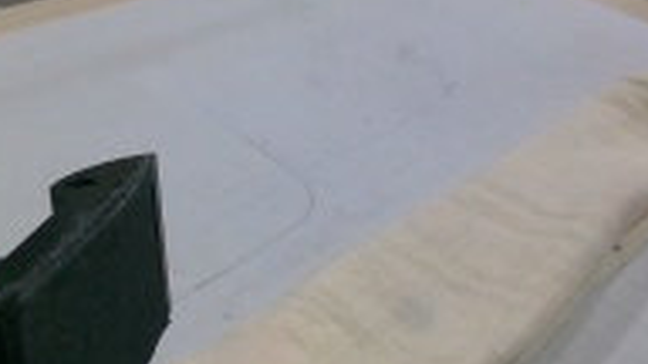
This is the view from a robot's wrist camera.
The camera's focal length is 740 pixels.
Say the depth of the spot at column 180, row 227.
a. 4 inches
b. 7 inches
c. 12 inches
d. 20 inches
c
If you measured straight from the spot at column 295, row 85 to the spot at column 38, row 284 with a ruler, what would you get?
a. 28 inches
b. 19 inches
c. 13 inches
c
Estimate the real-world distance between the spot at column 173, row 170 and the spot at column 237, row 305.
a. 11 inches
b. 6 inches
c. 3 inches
c
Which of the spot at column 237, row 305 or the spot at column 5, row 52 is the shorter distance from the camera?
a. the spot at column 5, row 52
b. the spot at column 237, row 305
b
